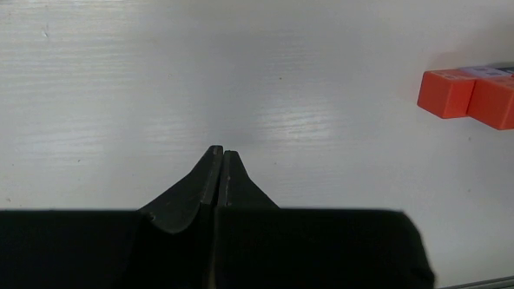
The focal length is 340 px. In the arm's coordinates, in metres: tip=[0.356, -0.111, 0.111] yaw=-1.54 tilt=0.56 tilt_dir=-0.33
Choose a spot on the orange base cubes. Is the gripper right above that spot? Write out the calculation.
Orange base cubes: at (468, 95)
Spot straight below the gripper: (197, 92)
Offset right in the picture: about 0.197 m
Offset up in the picture: about -0.004 m
Picture right, in the arm's axes = (cos(yaw), sin(yaw)) = (cos(-1.54), sin(-1.54)) = (0.031, -1.000)
Picture up, in the arm's axes = (-sin(yaw), cos(yaw)) = (1.000, 0.031)
Move = offset right * picture right + offset up * picture up = 0.197 * (0.031, -1.000) + (-0.004) * (1.000, 0.031) = (0.002, -0.197) m
Goal = tip + move = (0.356, -0.111) + (0.002, -0.197) = (0.358, -0.308) m
Distance to move = sqrt(0.002^2 + (-0.197)^2) = 0.197 m
Lined up (within 0.02 m)? 0.197 >= 0.02, so no
